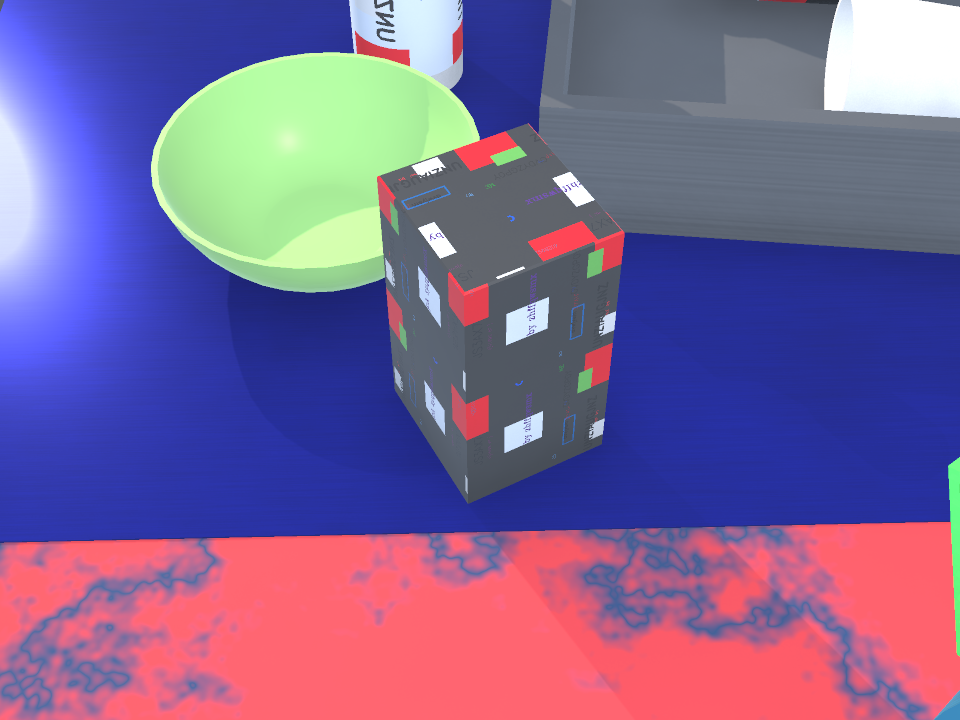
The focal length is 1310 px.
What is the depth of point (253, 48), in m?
0.754
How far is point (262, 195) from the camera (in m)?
0.664
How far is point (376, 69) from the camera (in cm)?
66.3
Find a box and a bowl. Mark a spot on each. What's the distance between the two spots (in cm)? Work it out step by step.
Box: at (500, 307), depth ≈ 46.6 cm
Bowl: at (300, 164), depth ≈ 67.6 cm
Offset across the image ≈ 12.9 cm
Depth offset = 67.6 - 46.6 = 21.0 cm
Total distance = sqrt(offset across the image^2 + depth offset^2) = sqrt(12.9^2 + 21.0^2) = 24.6 cm
